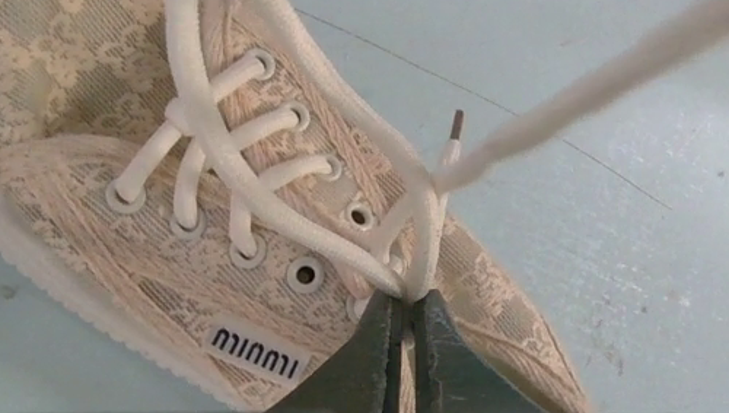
distance from camera to the point at (691, 283)?
275 mm
distance from camera to the point at (145, 80)?
163 mm
distance from camera to the point at (664, 56)?
273 mm
distance from camera to the point at (127, 60)?
161 mm
